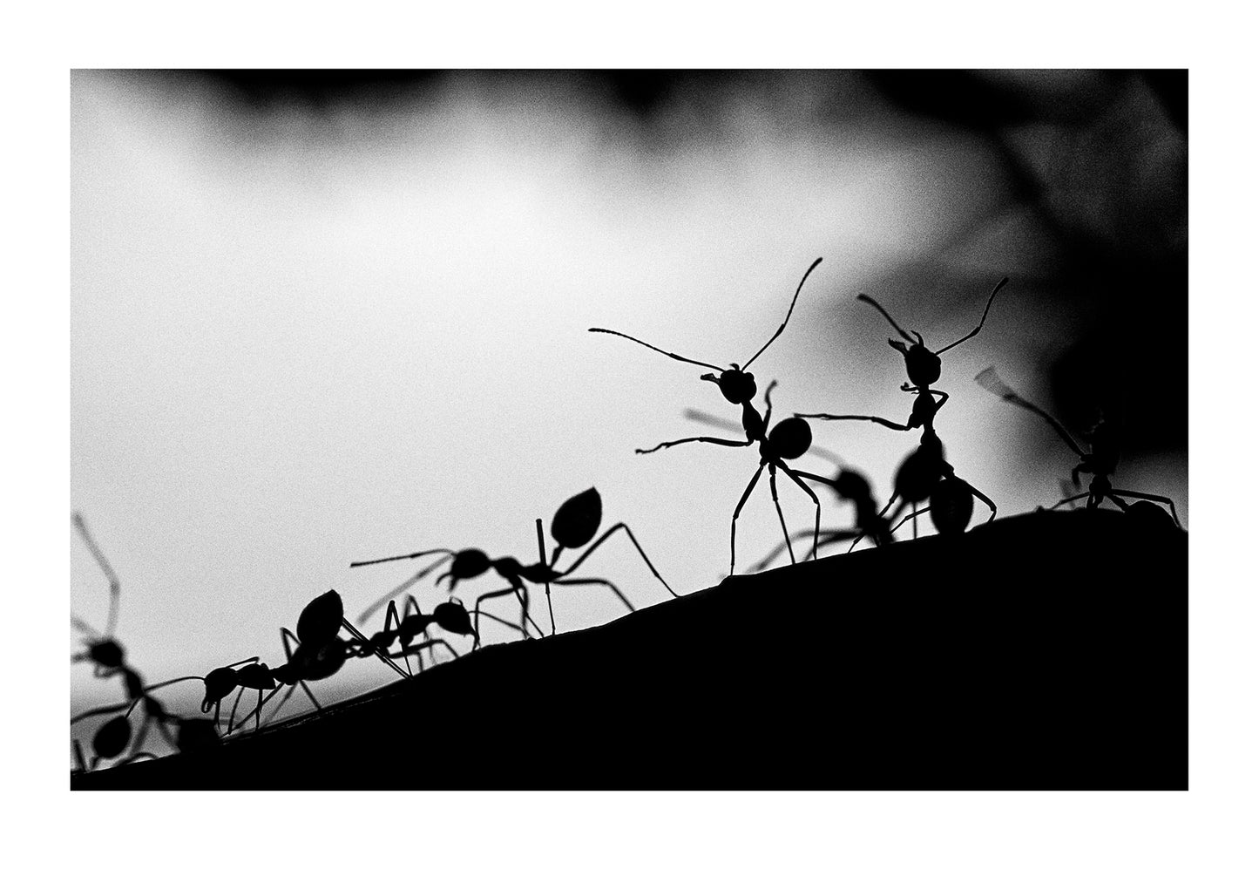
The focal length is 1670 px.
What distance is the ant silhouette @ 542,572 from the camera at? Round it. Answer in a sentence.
The ant silhouette @ 542,572 sits about 9 cm away.
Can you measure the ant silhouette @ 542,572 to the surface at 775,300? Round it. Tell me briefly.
Roughly 2 cm.
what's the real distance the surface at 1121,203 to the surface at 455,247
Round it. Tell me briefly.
Estimated: 4 cm.
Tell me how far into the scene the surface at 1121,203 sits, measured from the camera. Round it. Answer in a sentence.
The camera is 10 cm from the surface at 1121,203.
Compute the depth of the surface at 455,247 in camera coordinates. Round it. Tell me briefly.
Estimated at 10 cm.
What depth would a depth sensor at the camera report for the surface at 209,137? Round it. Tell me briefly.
10 cm.
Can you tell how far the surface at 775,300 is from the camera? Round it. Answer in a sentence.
I'd estimate 10 cm.
